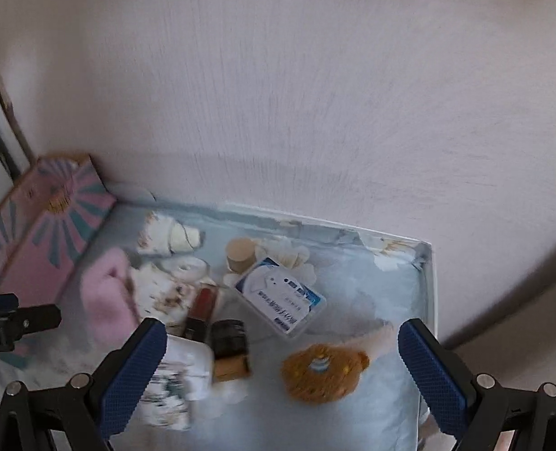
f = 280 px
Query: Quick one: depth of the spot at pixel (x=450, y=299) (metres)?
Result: Close to 0.375 m.
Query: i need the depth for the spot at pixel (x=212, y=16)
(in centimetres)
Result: The spot at pixel (x=212, y=16) sits about 18.7 cm away.
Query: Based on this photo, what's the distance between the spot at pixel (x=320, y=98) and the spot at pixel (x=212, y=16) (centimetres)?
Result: Close to 12.5 cm.
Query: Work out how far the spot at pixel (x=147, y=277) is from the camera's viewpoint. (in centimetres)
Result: It's about 27.4 cm away.
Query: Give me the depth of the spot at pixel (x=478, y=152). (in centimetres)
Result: It's roughly 21.0 cm from the lens.
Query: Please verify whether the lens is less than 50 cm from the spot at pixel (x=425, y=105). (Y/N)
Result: Y.
